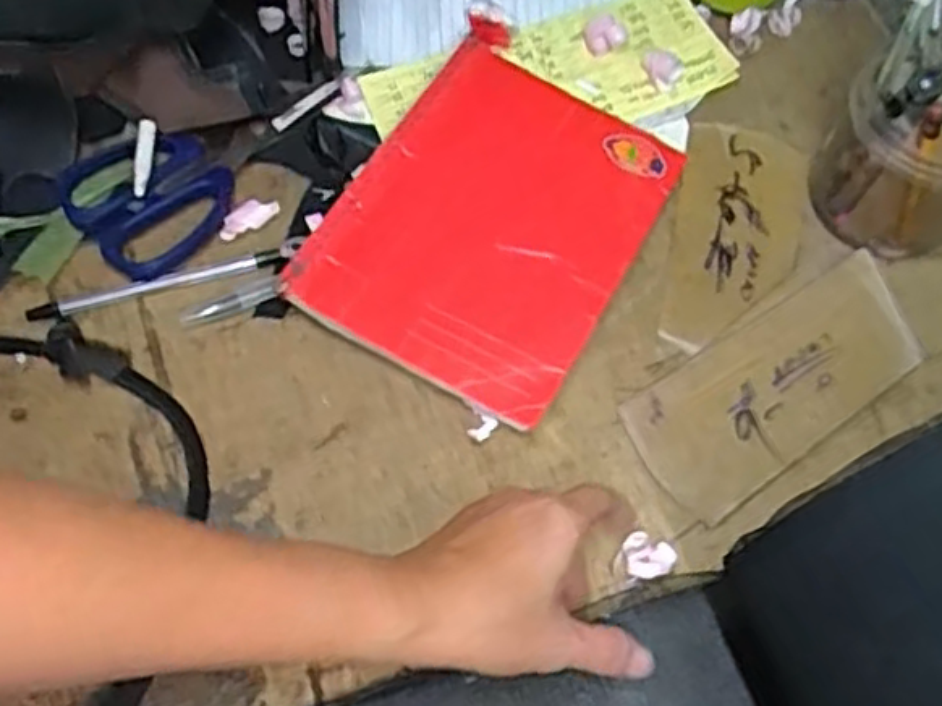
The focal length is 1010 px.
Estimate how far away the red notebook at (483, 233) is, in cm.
53.0
